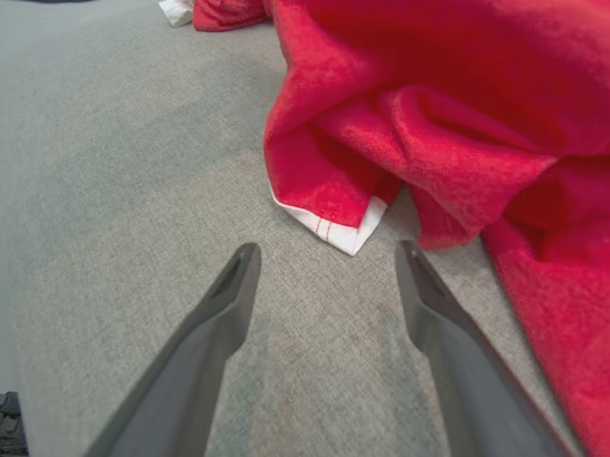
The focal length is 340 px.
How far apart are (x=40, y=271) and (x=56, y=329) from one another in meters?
0.04

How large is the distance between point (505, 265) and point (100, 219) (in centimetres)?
20.0

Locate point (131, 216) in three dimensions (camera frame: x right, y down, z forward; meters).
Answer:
(-0.093, -0.006, 0.185)

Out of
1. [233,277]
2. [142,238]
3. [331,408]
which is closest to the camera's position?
[233,277]

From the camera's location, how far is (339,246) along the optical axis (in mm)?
150

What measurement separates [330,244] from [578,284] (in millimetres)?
96

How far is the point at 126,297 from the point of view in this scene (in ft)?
0.52

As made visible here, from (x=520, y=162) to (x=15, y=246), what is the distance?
24.2 cm

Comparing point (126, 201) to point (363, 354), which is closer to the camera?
point (363, 354)

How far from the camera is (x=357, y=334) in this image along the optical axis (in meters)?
0.13

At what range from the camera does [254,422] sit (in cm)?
11.8

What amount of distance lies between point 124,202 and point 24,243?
0.06 metres

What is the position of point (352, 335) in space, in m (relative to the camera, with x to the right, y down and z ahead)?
(0.019, 0.041, 0.130)

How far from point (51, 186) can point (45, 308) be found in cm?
8.3

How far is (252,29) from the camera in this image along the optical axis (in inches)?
11.53

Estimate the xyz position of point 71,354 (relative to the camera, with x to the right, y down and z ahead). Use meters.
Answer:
(-0.101, 0.055, 0.149)

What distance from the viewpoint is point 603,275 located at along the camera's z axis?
11.7 cm

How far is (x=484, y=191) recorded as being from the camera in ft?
0.32

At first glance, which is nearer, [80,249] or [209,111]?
[80,249]

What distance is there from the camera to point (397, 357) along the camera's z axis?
0.404 feet

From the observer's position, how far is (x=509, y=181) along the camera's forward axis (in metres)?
0.09

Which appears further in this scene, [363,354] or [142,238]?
[142,238]

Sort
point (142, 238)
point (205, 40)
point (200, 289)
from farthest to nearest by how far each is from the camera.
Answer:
1. point (205, 40)
2. point (142, 238)
3. point (200, 289)
